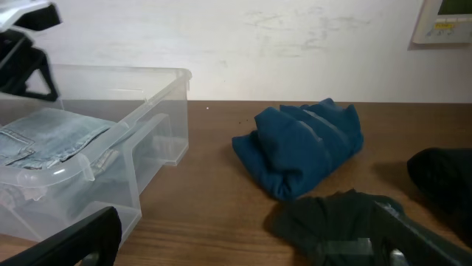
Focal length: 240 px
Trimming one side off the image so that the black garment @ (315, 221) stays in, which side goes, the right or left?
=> left
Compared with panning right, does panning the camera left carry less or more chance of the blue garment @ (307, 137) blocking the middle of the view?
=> less
